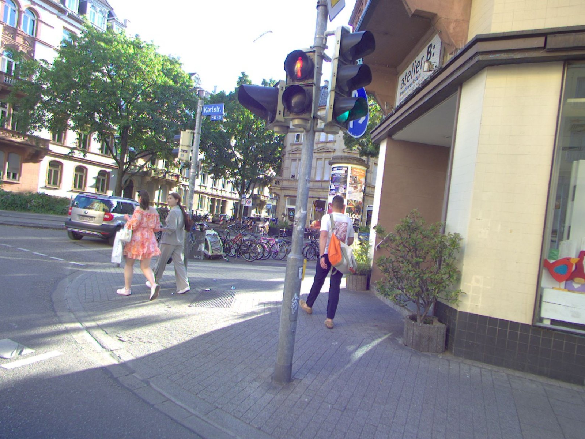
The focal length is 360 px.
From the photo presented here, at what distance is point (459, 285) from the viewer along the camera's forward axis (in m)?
4.12

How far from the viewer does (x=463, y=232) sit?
13.8ft

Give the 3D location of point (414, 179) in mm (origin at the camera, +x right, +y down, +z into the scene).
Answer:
(2553, -800, 7508)

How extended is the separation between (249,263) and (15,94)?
2520 centimetres

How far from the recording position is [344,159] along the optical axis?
1407cm

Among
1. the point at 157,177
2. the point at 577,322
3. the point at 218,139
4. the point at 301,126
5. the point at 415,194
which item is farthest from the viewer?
the point at 157,177

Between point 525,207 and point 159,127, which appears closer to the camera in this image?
point 525,207

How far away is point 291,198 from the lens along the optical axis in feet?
124

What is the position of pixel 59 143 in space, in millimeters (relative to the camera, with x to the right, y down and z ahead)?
(-22192, -6968, 35241)

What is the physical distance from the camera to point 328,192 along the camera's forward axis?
34.2 m

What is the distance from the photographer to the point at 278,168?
46.2 m

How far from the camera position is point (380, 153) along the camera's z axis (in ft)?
26.4

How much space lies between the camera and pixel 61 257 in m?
9.20

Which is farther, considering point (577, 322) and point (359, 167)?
point (359, 167)

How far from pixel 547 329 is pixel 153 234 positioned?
5.49 meters

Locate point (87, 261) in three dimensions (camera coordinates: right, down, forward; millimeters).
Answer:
(-5133, 1025, 9158)

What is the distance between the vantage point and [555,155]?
148 inches

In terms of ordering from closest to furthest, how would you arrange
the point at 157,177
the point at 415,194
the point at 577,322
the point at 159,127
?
1. the point at 577,322
2. the point at 415,194
3. the point at 159,127
4. the point at 157,177

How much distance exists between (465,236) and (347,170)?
10047mm

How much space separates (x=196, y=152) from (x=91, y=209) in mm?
6781

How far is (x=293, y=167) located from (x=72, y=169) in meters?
21.1

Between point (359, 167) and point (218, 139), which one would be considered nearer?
point (359, 167)

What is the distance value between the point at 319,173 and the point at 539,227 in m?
31.8
